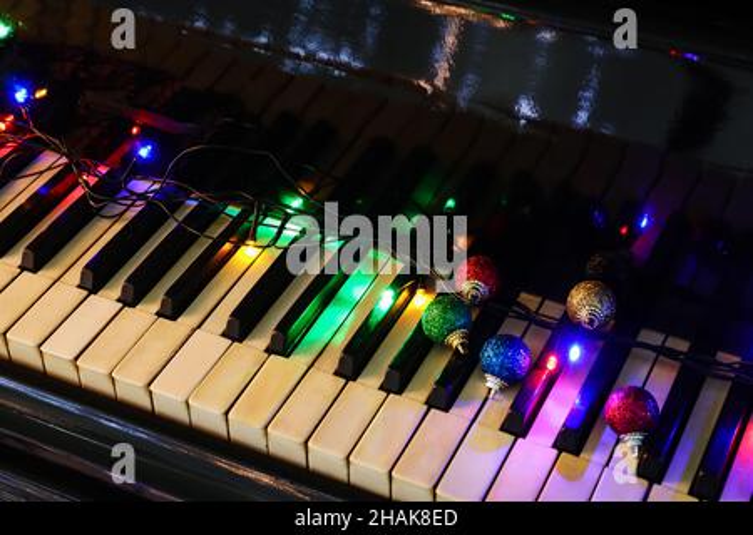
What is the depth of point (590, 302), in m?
0.87
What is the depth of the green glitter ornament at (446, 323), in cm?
88.0
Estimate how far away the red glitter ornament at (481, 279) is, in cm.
89.8
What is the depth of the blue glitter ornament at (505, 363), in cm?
86.0
